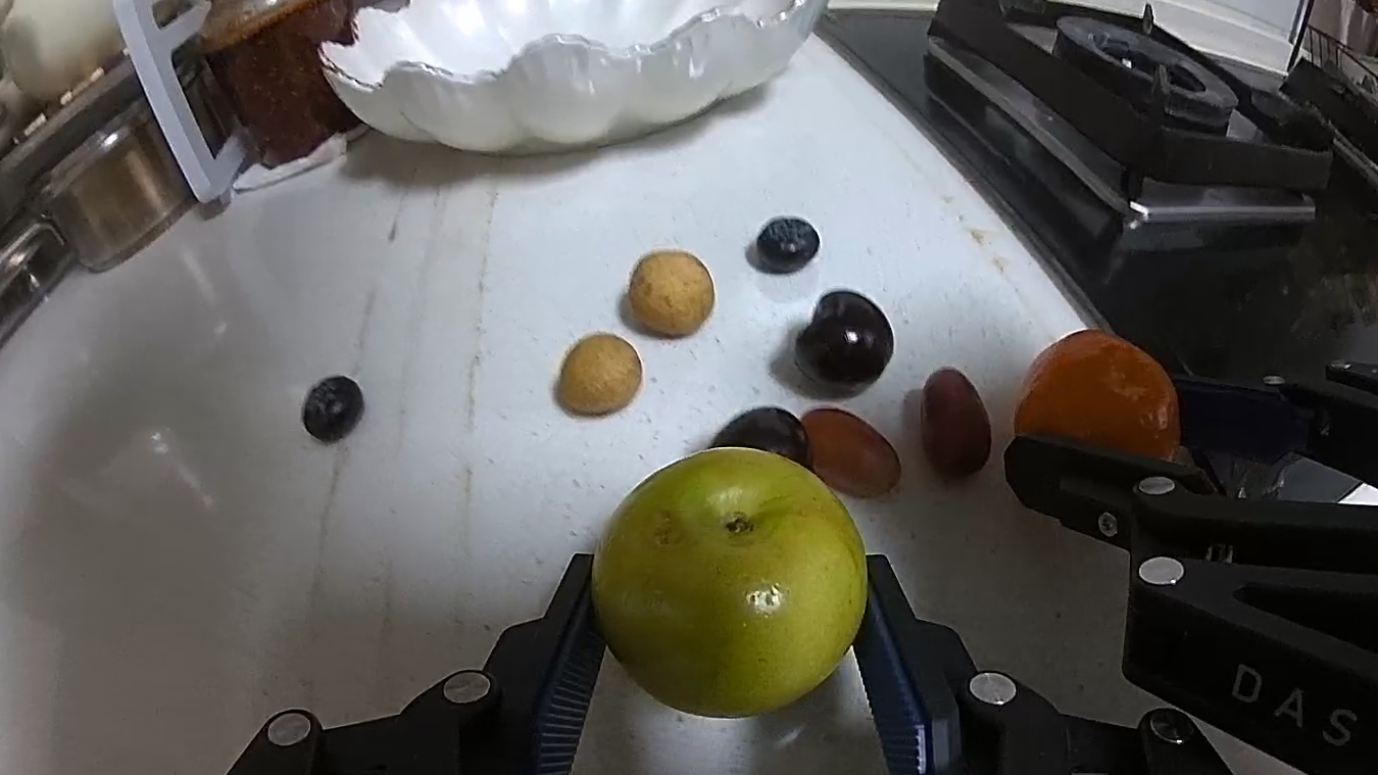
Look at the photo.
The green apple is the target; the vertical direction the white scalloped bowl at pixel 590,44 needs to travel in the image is down.
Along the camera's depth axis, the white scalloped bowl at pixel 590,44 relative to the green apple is farther.
